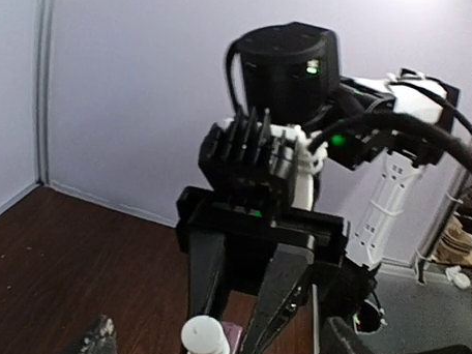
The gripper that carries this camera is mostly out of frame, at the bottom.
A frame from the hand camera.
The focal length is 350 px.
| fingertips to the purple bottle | 3 cm. |
